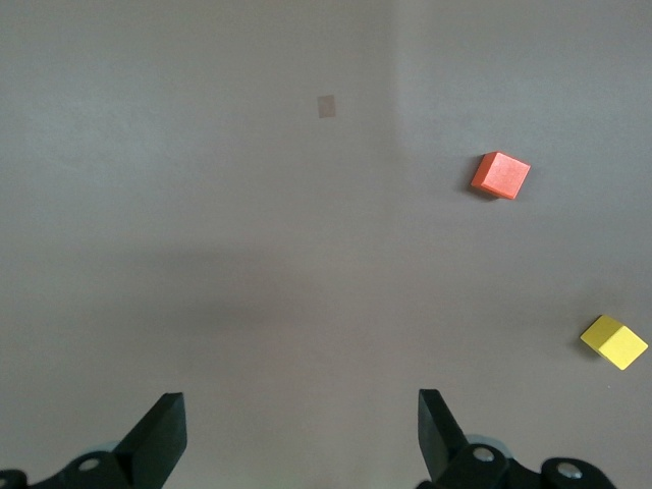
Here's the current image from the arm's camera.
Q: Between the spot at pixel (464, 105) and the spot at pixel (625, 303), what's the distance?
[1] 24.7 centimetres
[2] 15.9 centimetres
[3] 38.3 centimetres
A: 3
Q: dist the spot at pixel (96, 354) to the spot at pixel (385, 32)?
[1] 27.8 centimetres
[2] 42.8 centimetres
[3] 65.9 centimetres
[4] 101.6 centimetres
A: 3
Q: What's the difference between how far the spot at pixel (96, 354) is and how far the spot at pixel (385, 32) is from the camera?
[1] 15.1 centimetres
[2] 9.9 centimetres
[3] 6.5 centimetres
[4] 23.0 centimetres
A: 2
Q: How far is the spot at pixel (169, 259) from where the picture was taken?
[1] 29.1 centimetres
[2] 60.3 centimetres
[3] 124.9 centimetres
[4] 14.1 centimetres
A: 2
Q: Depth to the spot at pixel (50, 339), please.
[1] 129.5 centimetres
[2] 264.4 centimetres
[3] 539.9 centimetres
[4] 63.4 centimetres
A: 4
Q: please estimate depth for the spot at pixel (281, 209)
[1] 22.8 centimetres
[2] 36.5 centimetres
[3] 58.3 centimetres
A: 3
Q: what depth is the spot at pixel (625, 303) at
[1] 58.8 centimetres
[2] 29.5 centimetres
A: 1
